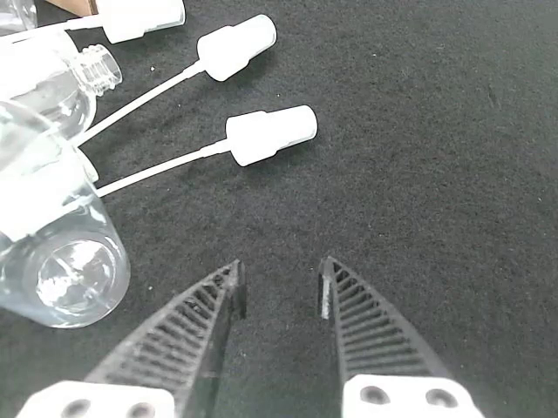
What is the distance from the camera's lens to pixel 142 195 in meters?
0.180

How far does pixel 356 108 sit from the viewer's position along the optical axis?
0.218 m

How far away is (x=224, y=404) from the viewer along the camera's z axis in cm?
15.6

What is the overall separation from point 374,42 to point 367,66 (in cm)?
2.0

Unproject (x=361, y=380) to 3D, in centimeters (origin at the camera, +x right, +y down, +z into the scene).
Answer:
(1.6, 3.2, 7.4)

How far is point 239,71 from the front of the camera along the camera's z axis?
212 millimetres

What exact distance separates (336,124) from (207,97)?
0.227 ft

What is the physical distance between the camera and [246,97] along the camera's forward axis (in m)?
0.208

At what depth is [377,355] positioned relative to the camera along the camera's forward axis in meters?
0.085

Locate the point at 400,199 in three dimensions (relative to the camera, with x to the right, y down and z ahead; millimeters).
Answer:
(65, -3, 203)

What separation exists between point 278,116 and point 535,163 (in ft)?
0.500

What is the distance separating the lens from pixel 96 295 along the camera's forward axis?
15.2 centimetres

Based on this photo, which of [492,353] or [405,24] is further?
[405,24]

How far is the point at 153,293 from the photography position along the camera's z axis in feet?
0.544

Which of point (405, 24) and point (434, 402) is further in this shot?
point (405, 24)

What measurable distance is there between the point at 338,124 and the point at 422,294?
3.76 inches

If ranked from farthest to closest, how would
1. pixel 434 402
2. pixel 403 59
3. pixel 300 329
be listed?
pixel 403 59 > pixel 300 329 > pixel 434 402

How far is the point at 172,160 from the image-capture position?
186mm

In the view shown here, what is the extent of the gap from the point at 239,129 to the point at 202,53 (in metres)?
0.046

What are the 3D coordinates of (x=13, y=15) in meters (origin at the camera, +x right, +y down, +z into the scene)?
(-0.115, -0.084, 0.174)

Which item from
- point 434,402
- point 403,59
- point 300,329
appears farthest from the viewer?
point 403,59

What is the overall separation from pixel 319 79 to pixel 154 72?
0.288 ft
